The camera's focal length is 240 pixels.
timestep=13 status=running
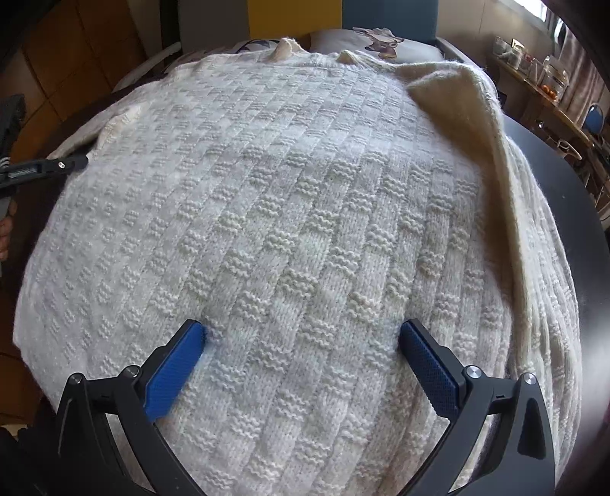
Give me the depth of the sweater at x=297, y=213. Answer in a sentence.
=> The camera is 13.4 cm from the sweater at x=297, y=213.
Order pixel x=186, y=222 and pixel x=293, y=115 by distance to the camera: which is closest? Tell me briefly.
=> Closer: pixel x=186, y=222
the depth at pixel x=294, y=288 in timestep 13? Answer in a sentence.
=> Its depth is about 11.6 cm.
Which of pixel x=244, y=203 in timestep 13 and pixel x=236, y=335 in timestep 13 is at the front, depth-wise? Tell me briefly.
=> Pixel x=236, y=335 in timestep 13, I think.
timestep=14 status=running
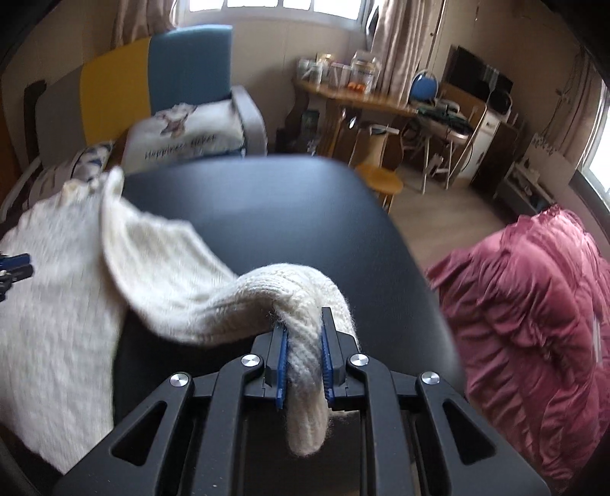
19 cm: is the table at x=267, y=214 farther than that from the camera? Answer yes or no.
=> Yes
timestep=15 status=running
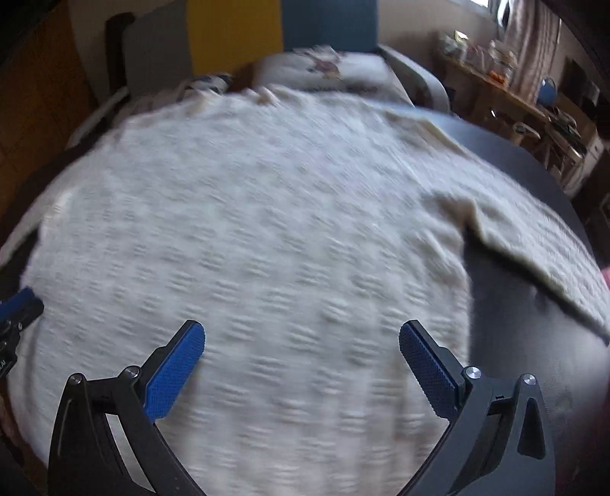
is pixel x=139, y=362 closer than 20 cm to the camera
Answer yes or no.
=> Yes
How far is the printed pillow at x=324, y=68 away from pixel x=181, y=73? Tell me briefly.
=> Approximately 62.8 cm.
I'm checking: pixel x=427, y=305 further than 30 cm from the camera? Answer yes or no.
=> No
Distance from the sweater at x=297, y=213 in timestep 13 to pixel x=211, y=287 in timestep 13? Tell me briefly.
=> Somewhere around 6.4 cm.
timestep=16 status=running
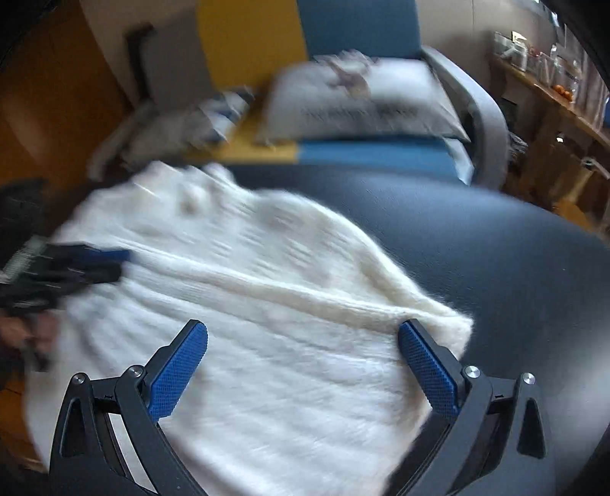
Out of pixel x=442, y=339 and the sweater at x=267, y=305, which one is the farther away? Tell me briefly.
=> the sweater at x=267, y=305
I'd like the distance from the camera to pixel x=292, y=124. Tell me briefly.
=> Somewhere near 52.1 cm.
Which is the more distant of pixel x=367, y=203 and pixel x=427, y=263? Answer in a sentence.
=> That's pixel x=367, y=203.
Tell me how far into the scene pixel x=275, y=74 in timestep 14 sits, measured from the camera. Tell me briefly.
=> 103.9 cm, roughly.
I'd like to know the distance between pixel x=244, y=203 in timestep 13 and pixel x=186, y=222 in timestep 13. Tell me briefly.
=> Around 4.0 cm, point to point.
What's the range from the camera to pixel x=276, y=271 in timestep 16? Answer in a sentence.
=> The camera is 14.3 cm from pixel x=276, y=271 in timestep 16.
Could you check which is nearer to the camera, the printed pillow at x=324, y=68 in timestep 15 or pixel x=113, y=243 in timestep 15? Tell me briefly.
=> Should be pixel x=113, y=243 in timestep 15.
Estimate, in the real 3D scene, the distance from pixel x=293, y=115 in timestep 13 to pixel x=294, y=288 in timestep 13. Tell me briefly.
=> Straight line: 15.3 cm.
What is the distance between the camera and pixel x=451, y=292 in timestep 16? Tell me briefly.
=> Roughly 12.5 cm.
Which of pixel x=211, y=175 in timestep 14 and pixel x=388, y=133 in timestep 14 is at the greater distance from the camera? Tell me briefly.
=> Probably pixel x=388, y=133 in timestep 14.
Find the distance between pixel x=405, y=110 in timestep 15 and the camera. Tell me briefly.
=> 27.4 cm, roughly.
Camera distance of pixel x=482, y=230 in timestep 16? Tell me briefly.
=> Approximately 14.0 cm.
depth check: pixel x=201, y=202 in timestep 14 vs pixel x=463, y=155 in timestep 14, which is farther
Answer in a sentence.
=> That's pixel x=463, y=155 in timestep 14.
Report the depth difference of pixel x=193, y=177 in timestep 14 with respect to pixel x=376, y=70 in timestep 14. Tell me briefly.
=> Close to -53.4 cm.
